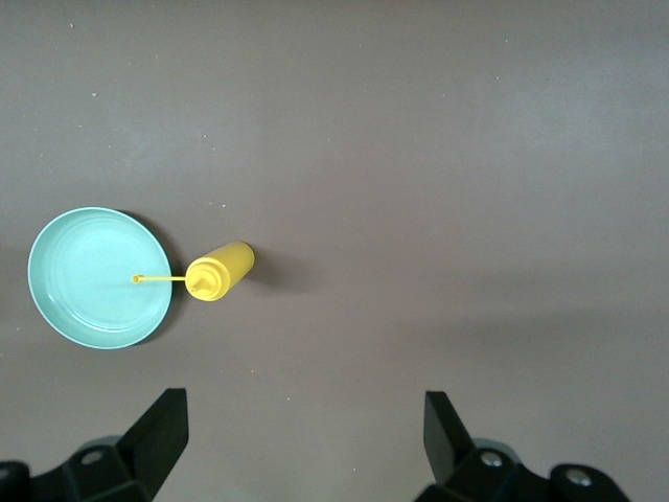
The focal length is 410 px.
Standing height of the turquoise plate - 2.0 centimeters
